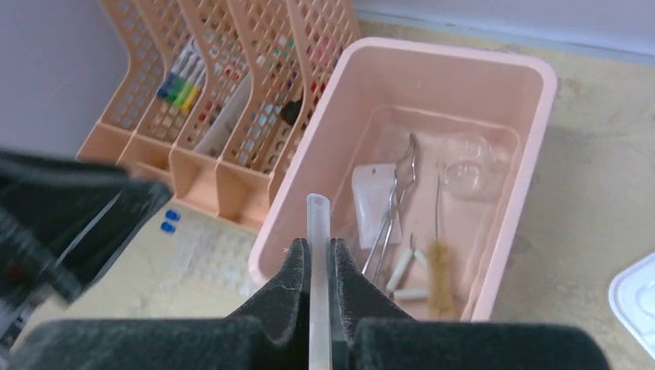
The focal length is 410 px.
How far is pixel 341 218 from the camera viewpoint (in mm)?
504

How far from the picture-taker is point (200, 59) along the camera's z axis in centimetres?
61.6

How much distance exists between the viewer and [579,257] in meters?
0.427

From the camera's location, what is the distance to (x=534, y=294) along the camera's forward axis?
42.5 cm

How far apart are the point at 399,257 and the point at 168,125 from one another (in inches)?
16.01

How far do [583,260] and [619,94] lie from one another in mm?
212

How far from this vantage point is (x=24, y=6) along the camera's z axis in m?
0.547

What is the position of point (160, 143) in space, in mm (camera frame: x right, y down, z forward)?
(-229, -56, 554)

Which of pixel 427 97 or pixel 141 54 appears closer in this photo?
pixel 427 97

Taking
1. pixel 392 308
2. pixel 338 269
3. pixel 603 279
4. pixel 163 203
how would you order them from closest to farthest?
pixel 392 308 < pixel 338 269 < pixel 163 203 < pixel 603 279

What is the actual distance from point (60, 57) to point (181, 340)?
28.29 inches

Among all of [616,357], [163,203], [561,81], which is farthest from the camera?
[561,81]

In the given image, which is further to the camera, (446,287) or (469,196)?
(469,196)

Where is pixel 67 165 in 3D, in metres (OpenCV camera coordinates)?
(-0.164, -0.013, 0.253)

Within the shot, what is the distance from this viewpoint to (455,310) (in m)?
0.428

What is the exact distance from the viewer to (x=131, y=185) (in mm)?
225

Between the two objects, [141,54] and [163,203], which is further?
[141,54]

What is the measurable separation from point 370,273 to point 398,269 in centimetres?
3.3

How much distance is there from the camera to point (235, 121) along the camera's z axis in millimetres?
593

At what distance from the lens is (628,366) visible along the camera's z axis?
37.7 cm

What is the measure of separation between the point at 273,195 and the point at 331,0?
0.797 ft

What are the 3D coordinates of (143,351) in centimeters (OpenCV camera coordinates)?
(-1.5, 1.4, 3.2)

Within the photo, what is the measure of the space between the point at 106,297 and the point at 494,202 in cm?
55.3
